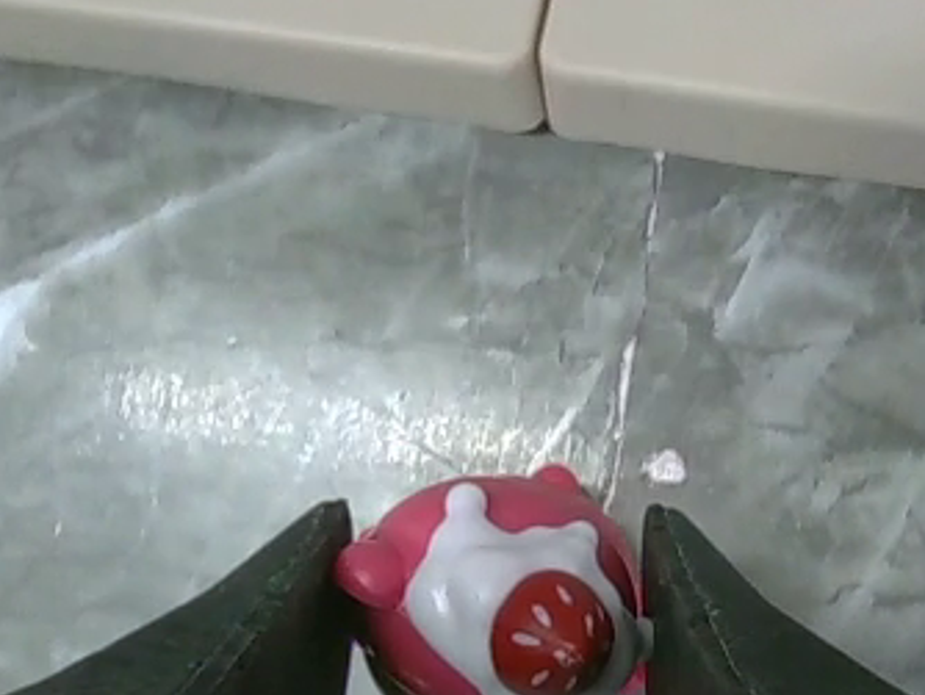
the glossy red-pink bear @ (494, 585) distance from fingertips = 2.7 centimeters
